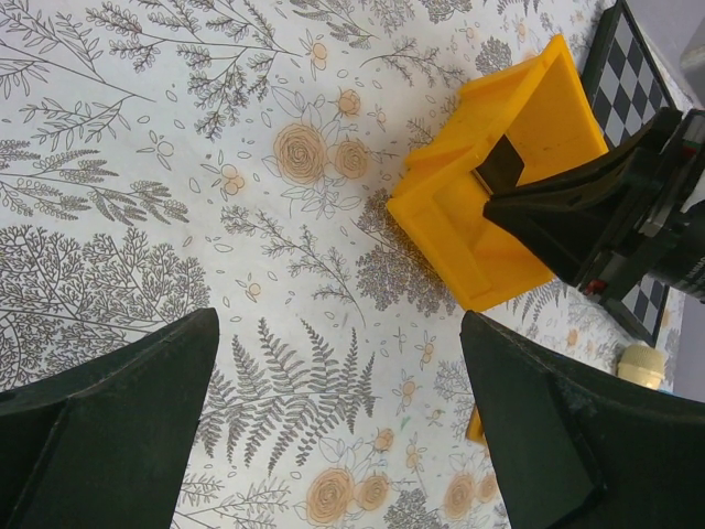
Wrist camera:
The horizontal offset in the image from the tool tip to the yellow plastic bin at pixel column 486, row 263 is 11.7 cm right.
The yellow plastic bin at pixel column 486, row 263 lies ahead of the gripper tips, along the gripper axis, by 14.6 cm.
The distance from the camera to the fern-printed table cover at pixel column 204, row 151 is 24.6 cm.
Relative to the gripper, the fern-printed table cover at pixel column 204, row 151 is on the left.
